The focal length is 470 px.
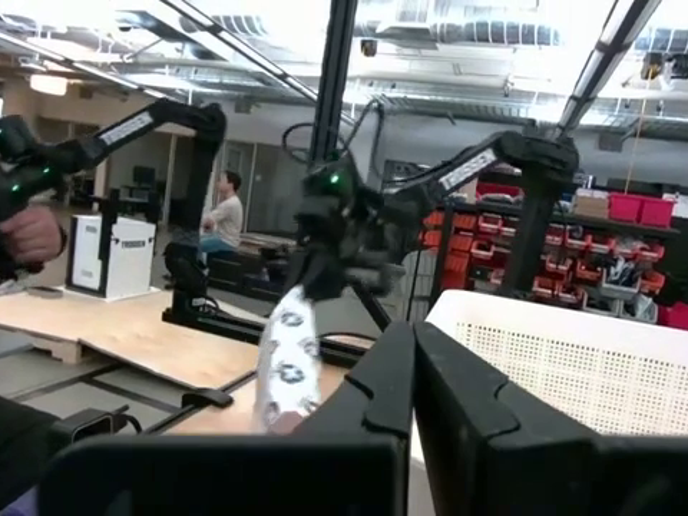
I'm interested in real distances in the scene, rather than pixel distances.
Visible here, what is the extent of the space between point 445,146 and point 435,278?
2405 mm

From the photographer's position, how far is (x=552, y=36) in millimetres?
3233

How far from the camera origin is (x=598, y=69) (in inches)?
113.98

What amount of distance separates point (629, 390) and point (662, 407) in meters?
0.024

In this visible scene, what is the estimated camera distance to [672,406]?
1.080 ft

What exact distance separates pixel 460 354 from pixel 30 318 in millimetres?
3085

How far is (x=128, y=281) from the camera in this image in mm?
3116

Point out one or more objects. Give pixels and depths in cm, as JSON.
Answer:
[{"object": "table", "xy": [118, 320], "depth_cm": 280.3}]

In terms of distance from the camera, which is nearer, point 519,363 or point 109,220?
point 519,363

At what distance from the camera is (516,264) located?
27.81 inches

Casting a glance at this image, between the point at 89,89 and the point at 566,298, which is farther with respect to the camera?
the point at 89,89

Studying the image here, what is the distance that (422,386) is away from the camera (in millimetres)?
86

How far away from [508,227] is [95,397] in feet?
6.720

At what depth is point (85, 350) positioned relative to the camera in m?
2.471

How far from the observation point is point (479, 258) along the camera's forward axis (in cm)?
224.2

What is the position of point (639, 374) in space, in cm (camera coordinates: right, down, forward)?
(22.3, 8.8, 33.8)

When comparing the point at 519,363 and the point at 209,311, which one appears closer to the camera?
the point at 519,363

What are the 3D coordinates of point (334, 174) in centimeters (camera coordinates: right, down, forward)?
(-1.1, -10.6, 58.9)
